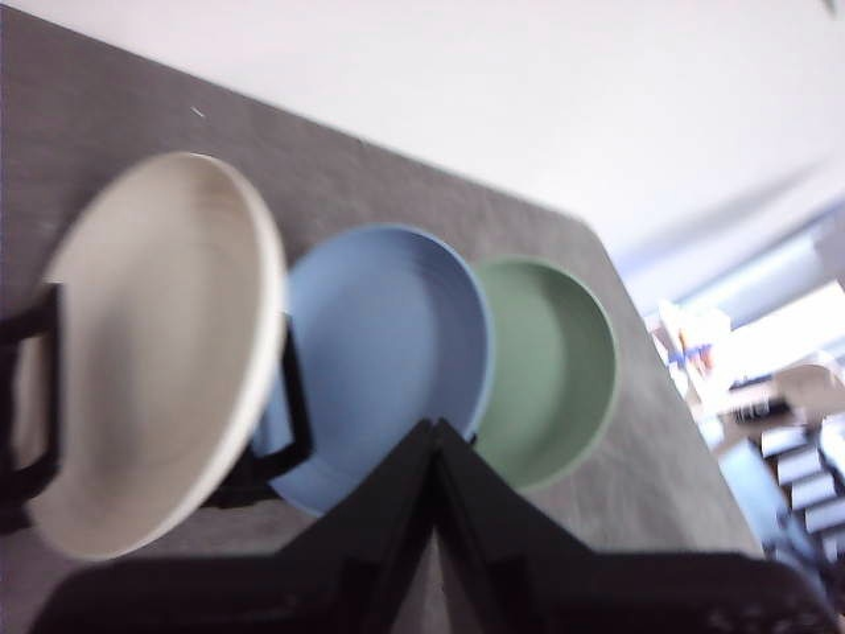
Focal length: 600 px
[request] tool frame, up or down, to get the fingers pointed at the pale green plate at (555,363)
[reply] For pointing at the pale green plate at (555,363), the required vertical shift in the gripper's frame is down.
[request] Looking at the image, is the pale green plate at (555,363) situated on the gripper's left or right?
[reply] right
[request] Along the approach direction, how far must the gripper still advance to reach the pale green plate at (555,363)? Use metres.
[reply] About 0.334 m along the axis.
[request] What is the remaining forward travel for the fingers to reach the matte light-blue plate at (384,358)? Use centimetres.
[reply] Approx. 27.1 cm.
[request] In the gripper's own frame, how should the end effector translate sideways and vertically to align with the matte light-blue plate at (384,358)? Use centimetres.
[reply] Shift 3.4 cm to the left and 10.3 cm down.
